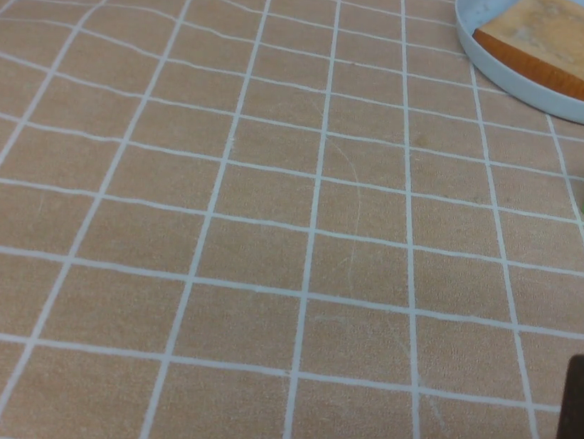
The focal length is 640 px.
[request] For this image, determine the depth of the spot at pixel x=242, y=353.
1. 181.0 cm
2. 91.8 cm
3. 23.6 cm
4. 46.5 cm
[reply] 3
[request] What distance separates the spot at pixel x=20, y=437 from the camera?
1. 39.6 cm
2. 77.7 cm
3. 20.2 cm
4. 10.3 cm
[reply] 3
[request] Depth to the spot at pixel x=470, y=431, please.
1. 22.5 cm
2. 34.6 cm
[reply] 1
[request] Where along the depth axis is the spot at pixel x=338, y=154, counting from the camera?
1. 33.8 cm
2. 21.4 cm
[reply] 1
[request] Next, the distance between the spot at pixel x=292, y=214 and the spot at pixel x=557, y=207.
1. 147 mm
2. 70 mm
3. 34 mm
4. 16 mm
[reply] 1
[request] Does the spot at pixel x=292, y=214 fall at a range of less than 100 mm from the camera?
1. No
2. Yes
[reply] 1
